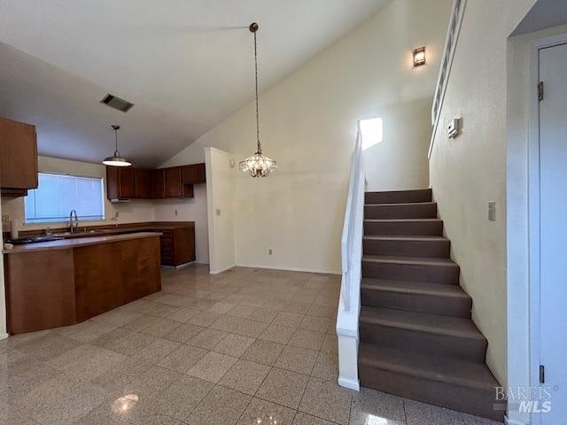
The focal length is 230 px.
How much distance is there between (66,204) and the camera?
14.9 feet

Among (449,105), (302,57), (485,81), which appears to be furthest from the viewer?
(302,57)

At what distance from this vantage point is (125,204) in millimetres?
5594

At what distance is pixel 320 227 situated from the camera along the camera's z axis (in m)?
4.47

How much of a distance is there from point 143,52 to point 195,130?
83.9 inches

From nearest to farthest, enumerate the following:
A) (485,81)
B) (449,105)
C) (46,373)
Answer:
(485,81) < (46,373) < (449,105)

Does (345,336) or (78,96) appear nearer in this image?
(345,336)

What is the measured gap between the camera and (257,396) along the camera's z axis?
1608 millimetres

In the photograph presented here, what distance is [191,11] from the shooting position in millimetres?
2785

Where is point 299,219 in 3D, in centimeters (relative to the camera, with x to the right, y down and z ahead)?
(33, 13, 464)

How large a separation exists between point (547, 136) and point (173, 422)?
273 centimetres

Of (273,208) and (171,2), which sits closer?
(171,2)

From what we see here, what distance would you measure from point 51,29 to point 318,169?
3.87 metres

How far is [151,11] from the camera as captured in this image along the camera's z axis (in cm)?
259

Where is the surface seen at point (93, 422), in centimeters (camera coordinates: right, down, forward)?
(-118, 131, 143)

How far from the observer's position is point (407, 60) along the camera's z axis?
3.94 metres

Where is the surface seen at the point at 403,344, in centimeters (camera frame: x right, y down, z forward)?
(93, 103, 178)

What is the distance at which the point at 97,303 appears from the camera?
290 centimetres

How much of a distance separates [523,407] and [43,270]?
4.28 m

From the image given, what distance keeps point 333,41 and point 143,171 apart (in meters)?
5.04

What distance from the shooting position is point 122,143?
4562 millimetres

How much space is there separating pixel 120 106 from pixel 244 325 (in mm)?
3818

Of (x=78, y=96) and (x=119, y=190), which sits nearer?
(x=78, y=96)
